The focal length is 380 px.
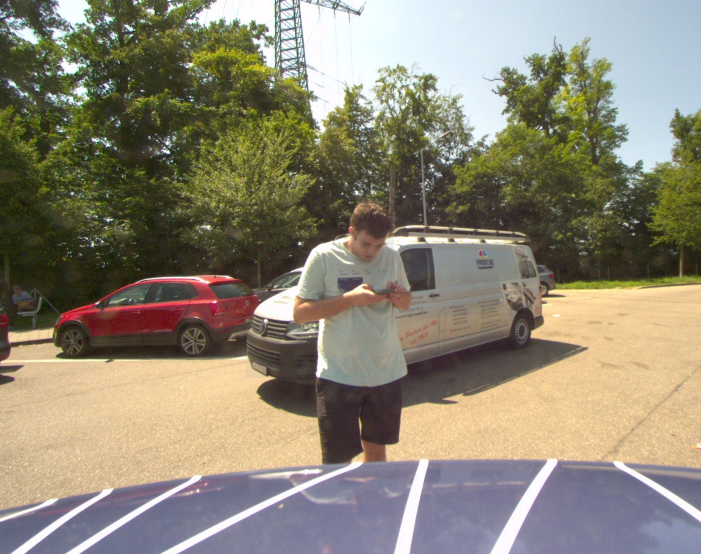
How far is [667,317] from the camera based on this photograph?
914cm

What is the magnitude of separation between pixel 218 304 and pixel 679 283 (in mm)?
24681

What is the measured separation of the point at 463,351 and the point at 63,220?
578 inches

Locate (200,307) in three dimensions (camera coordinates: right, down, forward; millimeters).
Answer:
(-2578, 552, 7606)

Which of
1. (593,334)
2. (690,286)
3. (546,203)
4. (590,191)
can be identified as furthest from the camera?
(546,203)

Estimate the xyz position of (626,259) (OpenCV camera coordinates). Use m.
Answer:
(25.26, -1.61, 30.13)

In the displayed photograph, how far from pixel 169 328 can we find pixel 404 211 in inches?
843

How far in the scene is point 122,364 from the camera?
8150 mm

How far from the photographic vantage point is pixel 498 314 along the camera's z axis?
5.83 meters

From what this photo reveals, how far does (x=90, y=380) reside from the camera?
7.14m

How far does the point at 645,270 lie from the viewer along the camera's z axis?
29.7 meters

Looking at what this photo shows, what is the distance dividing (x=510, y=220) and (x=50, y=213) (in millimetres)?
24528

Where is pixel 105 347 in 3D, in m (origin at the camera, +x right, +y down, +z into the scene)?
(-4.31, 1.29, 8.06)

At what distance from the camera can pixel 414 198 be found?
31.3 metres

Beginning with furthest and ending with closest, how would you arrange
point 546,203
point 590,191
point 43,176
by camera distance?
point 546,203, point 590,191, point 43,176

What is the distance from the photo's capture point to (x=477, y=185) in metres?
26.3

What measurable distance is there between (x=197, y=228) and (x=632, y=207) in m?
34.7

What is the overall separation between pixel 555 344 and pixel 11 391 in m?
9.08

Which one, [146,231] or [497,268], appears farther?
[146,231]

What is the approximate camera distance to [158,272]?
22733mm

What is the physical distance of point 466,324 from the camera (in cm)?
536

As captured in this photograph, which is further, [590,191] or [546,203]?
[546,203]

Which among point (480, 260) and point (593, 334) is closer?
point (480, 260)
